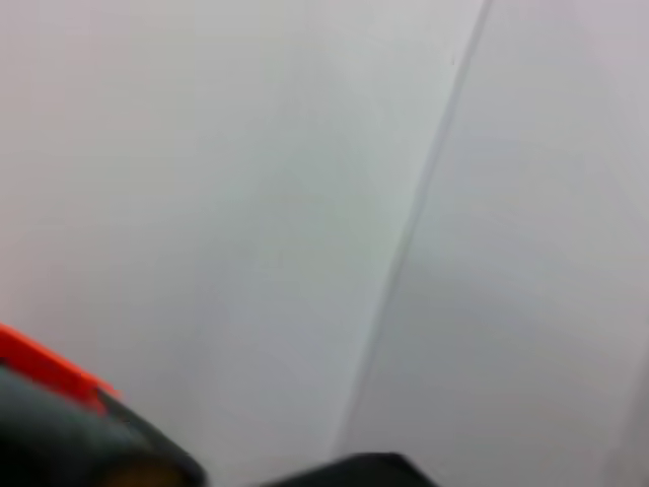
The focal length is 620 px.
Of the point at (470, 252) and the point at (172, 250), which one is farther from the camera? The farther one is the point at (470, 252).
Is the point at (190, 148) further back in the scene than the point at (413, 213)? No.
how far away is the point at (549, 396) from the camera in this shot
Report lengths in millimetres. About 866 millimeters.
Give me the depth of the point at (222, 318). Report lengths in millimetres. The camera is 690 millimeters from the point at (222, 318).
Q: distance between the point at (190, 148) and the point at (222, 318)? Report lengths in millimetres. I get 203 millimeters.
